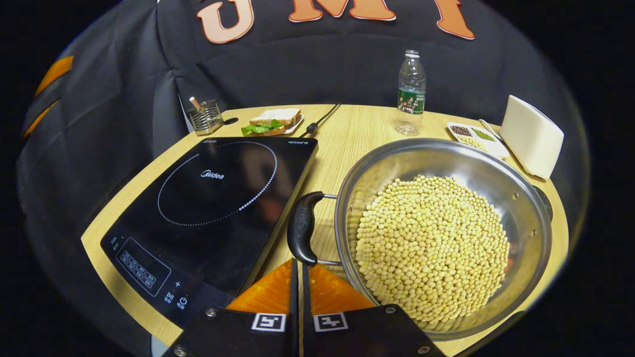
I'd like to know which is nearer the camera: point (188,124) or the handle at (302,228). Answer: handle at (302,228)
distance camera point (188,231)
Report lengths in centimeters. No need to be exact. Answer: 16
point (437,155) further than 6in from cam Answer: Yes.
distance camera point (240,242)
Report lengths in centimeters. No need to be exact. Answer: 16
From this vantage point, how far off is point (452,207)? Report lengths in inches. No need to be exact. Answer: 8
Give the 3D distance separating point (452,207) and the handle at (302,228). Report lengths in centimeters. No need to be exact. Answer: 21
